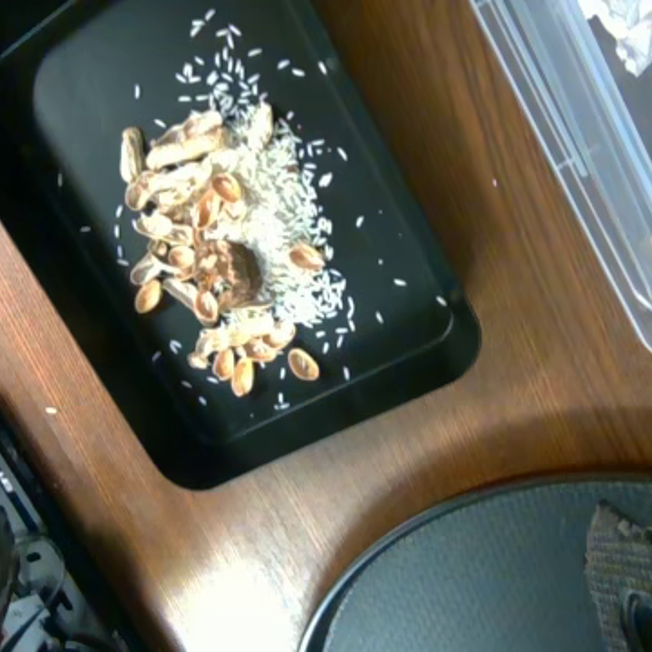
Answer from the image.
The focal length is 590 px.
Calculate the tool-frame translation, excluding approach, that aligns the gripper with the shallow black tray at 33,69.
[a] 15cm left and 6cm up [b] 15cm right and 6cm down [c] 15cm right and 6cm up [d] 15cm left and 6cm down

a

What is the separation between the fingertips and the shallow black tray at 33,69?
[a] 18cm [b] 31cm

b

